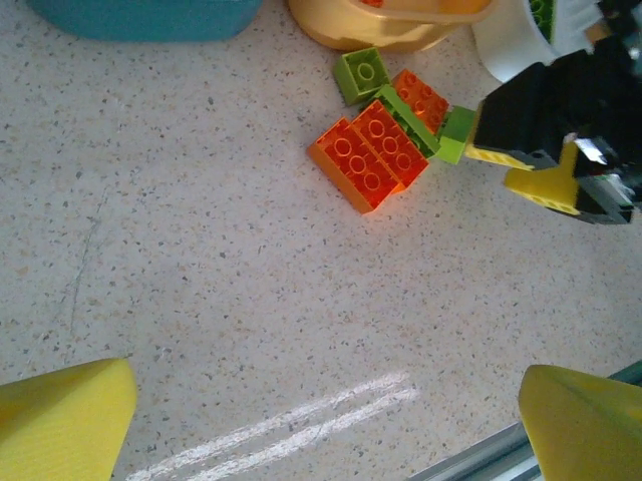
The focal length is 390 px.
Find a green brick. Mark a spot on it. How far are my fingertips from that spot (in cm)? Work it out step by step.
Where the fingertips would meet: at (326, 383), depth ≈ 9.3 cm
Green brick: at (359, 72), depth ≈ 28.6 cm
Ahead = object depth - fingertip depth = 28.6 - 9.3 = 19.3 cm
Right of the fingertips ≈ 2.7 cm
Down from the fingertips ≈ -15.7 cm
Total distance = √(ahead² + right² + down²) = √(19.3² + 2.7² + (-15.7)²) = 25.0 cm
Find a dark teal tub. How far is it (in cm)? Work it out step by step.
Location: (118, 20)
Opposite edges: (48, 21), (251, 21)
Apparent span = 251 - 48 = 203 px
Physical span ≈ 11.4 cm
Distance = focal length · physical span / apparent span = 390 · 11.4 / 203 = 21.9 cm
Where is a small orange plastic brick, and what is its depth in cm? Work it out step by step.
Location: (426, 104)
Opposite edges: (397, 75), (441, 119)
Apparent span = √((441 - 397)² + (119 - 75)²) = 62 px
Physical span ≈ 4.9 cm
Distance = focal length · physical span / apparent span = 390 · 4.9 / 62 = 30.8 cm
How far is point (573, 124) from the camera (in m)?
0.21
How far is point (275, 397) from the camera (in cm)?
26.0
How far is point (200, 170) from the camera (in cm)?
25.6
